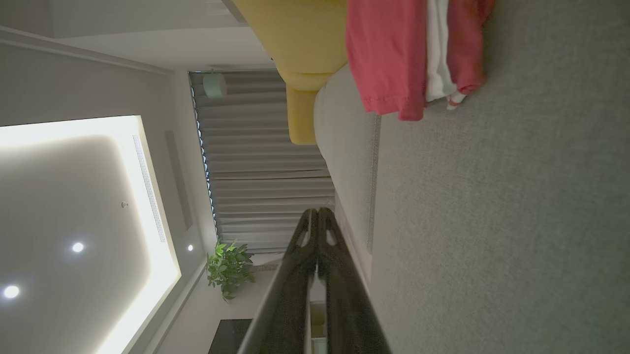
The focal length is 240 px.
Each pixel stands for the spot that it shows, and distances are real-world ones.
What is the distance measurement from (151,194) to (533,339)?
3.668 m

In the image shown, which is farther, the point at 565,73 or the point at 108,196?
the point at 108,196

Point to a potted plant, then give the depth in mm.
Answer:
[229, 268], 3372 mm

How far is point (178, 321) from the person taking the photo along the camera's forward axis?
2956mm

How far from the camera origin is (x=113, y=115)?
235.2 cm

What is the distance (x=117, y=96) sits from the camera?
7.877ft

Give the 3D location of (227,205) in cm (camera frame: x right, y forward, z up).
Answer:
(-146.4, 401.6, -14.8)

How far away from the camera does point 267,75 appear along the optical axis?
11.049 ft

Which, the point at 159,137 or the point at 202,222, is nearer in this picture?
the point at 159,137

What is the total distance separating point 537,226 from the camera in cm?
11.8

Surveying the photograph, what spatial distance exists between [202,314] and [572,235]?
3.669 metres

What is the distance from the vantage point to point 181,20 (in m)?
1.496

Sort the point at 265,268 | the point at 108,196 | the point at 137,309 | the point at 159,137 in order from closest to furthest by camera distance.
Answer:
the point at 108,196 < the point at 137,309 < the point at 159,137 < the point at 265,268

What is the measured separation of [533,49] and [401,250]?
0.209 meters

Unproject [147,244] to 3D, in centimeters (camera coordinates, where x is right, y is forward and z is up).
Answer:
(-216.9, 309.5, -62.7)

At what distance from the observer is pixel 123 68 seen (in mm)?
2476

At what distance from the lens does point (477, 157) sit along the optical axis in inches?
6.12

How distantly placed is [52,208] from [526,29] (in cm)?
290.8
